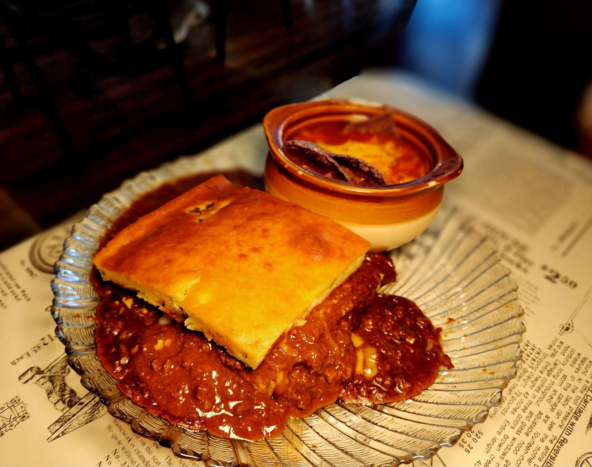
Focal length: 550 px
- longest extent of the brown glazed bowl rim located at column 401, row 120: 5.2 inches
- range to the brown glazed bowl rim located at column 401, row 120: 15.3 inches
